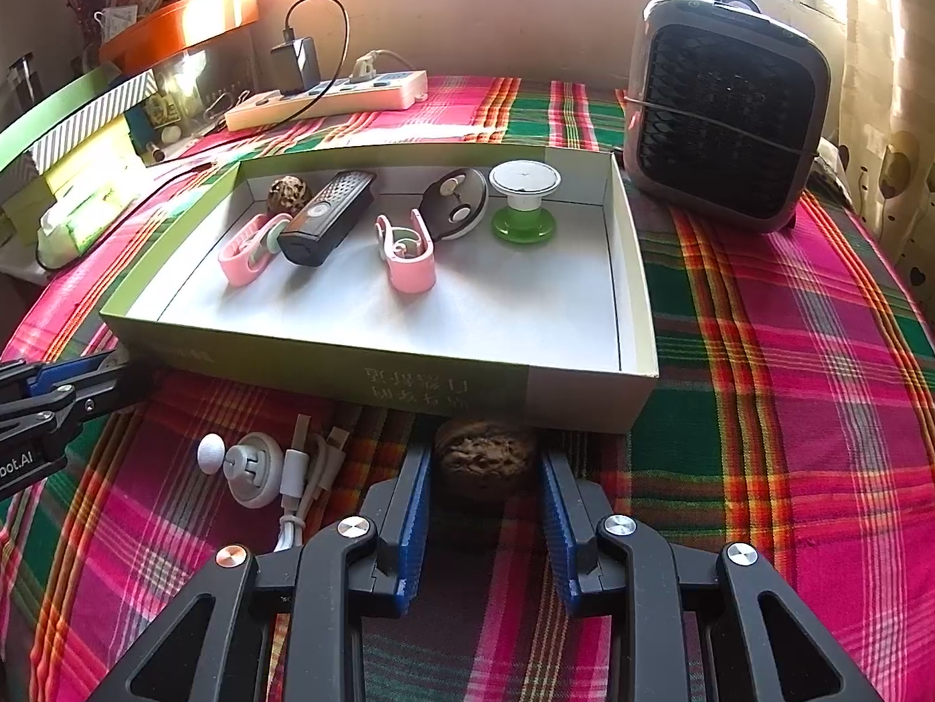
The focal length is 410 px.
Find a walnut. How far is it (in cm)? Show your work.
Location: (485, 458)
Edge pixels: (486, 420), (486, 502)
Apparent size = 502 - 420 = 82 px
Real size ~ 2.4 cm
Distance from the camera = focal length * real size / apparent size = 410 * 2.4 / 82 = 12.0 cm
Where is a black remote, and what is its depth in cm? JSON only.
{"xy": [329, 216], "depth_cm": 19.0}
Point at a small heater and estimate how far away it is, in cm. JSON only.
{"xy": [727, 90], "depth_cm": 15.7}
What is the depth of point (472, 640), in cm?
9.6
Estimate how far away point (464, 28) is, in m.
0.441
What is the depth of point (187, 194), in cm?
28.7
